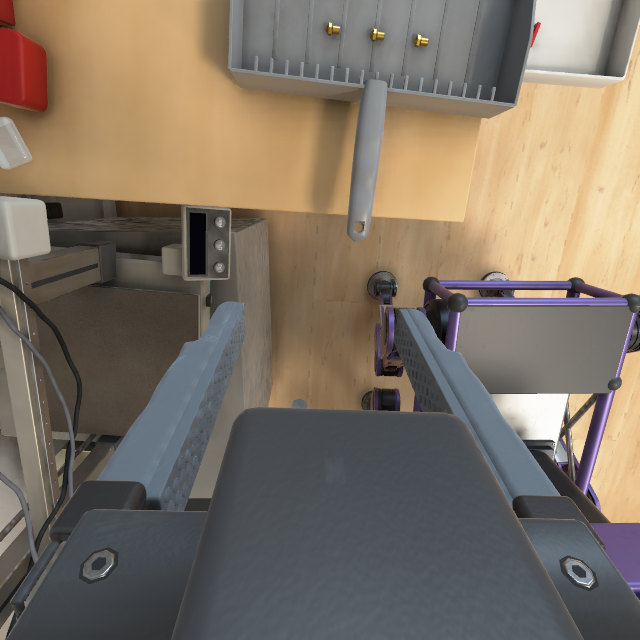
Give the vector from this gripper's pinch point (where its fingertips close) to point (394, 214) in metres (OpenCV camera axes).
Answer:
(0.077, -0.111, 0.222)

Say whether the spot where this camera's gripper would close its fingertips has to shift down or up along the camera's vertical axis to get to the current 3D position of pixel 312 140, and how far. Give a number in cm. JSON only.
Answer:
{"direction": "up", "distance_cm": 17.7}

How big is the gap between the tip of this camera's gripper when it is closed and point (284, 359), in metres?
1.09

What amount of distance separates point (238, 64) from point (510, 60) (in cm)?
24.1

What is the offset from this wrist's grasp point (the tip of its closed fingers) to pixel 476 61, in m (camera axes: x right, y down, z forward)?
(0.145, -0.241, 0.179)

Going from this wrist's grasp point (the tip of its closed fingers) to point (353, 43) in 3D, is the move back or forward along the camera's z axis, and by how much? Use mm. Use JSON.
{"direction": "forward", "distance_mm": 172}

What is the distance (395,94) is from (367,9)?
87 millimetres

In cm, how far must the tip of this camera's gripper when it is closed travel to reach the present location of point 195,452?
8.7

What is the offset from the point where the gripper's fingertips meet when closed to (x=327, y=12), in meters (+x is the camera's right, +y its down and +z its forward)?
(0.006, -0.274, 0.164)

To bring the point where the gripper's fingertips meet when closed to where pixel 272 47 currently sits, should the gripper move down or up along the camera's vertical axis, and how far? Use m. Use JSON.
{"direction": "up", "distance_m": 0.248}

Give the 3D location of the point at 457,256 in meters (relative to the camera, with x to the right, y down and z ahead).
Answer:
(0.422, -0.195, 1.151)

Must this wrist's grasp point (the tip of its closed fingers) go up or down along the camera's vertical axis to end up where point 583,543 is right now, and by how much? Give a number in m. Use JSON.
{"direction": "down", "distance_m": 0.033}

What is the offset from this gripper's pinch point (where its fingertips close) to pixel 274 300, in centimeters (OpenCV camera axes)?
(-14.4, -6.2, 100.9)

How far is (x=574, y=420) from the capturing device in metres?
0.78

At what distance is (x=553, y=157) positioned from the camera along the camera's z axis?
1.07 m

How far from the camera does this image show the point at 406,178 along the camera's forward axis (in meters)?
0.38

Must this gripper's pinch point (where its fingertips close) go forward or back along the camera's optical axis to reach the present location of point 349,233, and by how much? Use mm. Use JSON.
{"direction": "forward", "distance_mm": 171}

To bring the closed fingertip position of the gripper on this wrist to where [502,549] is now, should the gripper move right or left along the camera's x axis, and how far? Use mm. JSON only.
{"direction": "right", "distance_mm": 16}

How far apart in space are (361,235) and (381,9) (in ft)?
0.66

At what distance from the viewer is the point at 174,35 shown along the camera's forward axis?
338mm
